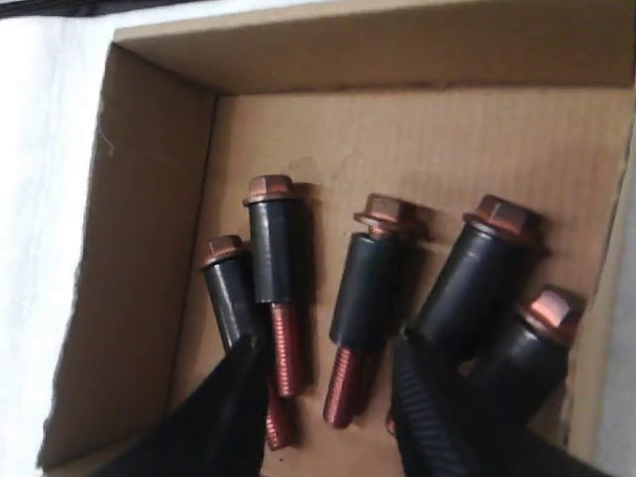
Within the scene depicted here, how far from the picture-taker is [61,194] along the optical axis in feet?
0.902

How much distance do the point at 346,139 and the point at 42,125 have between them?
21.6 cm

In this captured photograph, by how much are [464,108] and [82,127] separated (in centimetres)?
21.5

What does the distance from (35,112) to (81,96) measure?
4.7 centimetres

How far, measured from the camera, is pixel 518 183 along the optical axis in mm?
139

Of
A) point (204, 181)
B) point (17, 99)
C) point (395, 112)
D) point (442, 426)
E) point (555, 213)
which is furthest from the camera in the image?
point (17, 99)

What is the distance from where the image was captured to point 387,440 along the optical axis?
6.05 inches

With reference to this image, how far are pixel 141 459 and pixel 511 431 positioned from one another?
2.22 inches

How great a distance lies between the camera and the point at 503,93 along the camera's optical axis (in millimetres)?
144

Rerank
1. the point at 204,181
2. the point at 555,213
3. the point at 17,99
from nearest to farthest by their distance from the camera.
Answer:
1. the point at 555,213
2. the point at 204,181
3. the point at 17,99

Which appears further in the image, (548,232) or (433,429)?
(548,232)

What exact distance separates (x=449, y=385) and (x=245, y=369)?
0.129 feet

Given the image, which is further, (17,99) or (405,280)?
(17,99)

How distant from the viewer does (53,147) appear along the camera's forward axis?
28.5 centimetres

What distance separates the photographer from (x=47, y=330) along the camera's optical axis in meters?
0.268

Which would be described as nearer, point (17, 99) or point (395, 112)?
point (395, 112)

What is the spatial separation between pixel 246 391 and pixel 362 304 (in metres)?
0.056

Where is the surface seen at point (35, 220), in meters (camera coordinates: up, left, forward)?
(-0.002, 0.166, 0.285)

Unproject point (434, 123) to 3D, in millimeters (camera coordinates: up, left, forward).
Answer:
(29, -35, 154)

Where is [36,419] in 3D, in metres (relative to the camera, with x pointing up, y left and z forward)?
(-0.108, 0.154, 0.264)

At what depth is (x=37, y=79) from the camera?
304 mm

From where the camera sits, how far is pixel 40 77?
0.992ft

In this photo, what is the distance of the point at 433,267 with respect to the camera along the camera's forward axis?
0.492 feet
